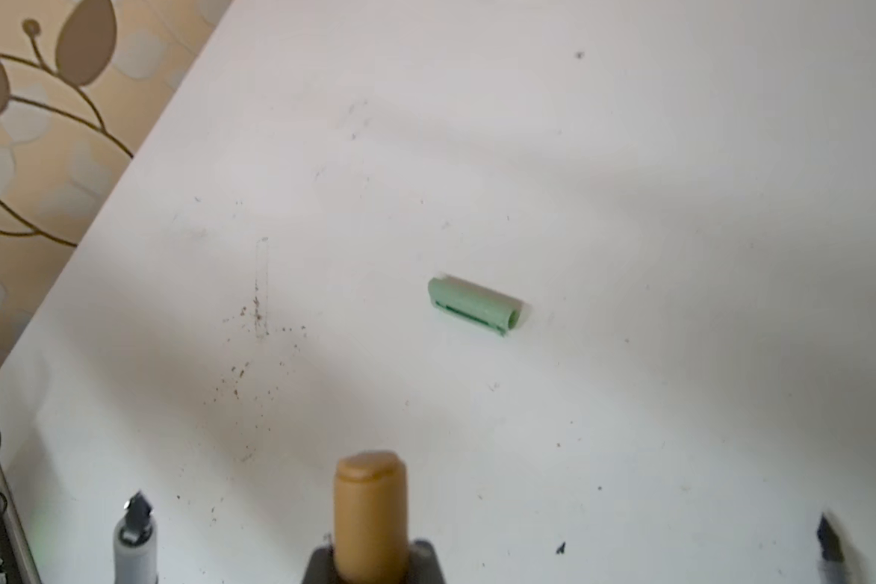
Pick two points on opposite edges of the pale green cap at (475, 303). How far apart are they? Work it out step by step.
True size ≈ 5.8 cm
Endpoints: (428, 287), (520, 320)
Size in the image = √((520 − 428)² + (320 − 287)²) = 98 px
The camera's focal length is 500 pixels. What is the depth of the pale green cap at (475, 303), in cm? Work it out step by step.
Distance from the camera = focal length × true size / size in the image = 500 × 5.8 / 98 = 29.6 cm
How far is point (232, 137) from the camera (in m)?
0.51
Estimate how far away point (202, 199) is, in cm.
49.6
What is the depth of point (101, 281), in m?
0.54
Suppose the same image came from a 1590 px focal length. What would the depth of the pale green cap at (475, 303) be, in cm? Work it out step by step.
Distance from the camera = focal length × true size / size in the image = 1590 × 5.8 / 98 = 94.1 cm
